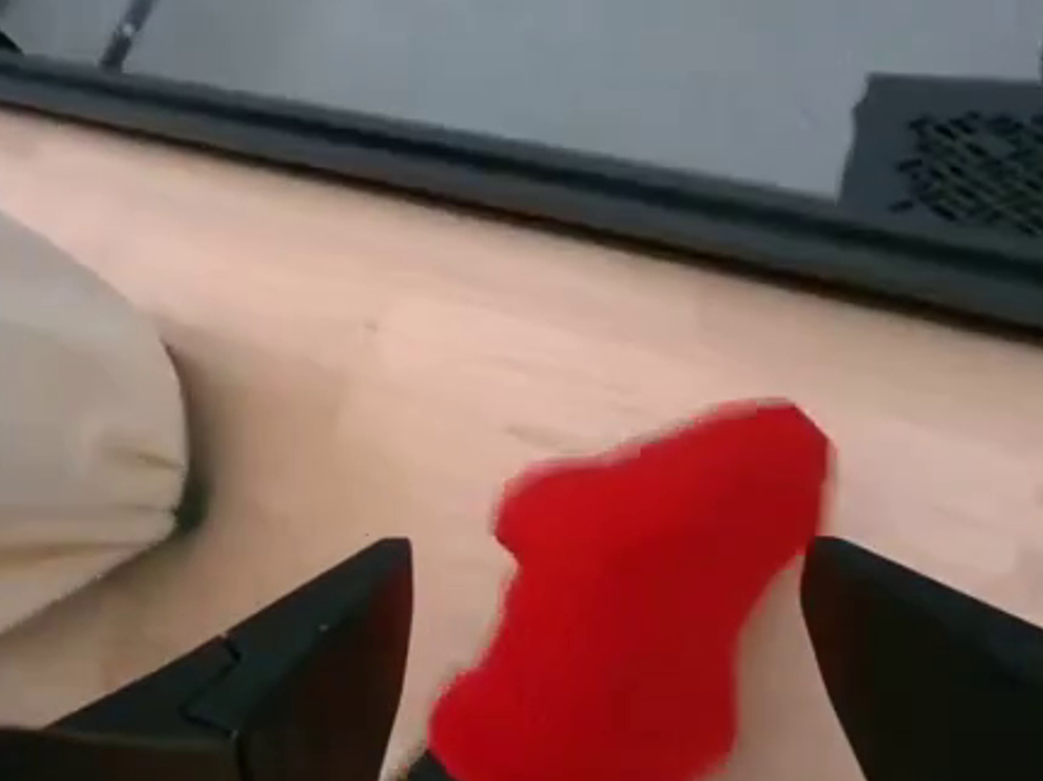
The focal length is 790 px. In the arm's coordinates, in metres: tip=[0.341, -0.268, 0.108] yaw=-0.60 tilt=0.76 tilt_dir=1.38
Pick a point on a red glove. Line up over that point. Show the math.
Red glove: pixel (646, 597)
Going straight down, the gripper lands at: (676, 611)
Error right in the picture: about -0.005 m
Error up in the picture: about 0.002 m
Picture right, in the arm's axes = (cos(yaw), sin(yaw)) = (cos(-0.60), sin(-0.60)) = (0.825, -0.565)
Picture up, in the arm's axes = (-sin(yaw), cos(yaw)) = (0.565, 0.825)
Move = error right * picture right + error up * picture up = -0.005 * (0.825, -0.565) + 0.002 * (0.565, 0.825) = (-0.003, 0.004) m
New position = tip + move = (0.341, -0.268) + (-0.003, 0.004) = (0.338, -0.264) m
Distance to move = sqrt((-0.003)^2 + 0.004^2) = 0.005 m
Lined up to begin with (within 0.02 m)? 0.005 < 0.02, so yes
